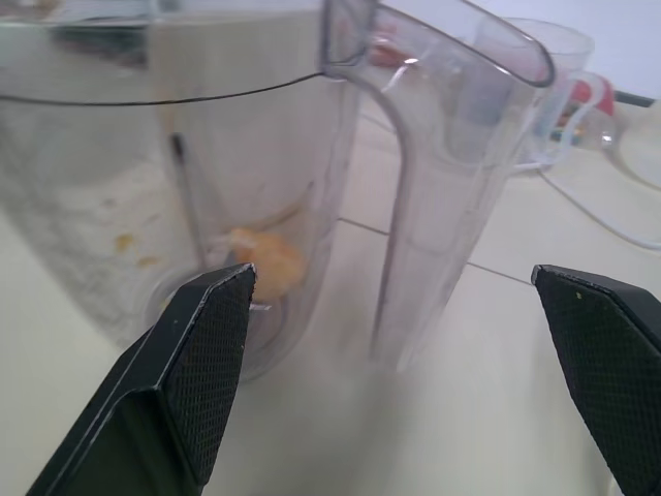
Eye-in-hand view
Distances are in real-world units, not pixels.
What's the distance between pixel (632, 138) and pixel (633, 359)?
42.3 centimetres
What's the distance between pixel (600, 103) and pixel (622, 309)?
46.5 centimetres
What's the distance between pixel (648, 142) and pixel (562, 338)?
41.0 centimetres
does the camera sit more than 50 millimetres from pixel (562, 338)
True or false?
True
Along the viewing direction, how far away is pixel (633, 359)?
6.6 centimetres
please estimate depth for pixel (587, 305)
7.8 centimetres
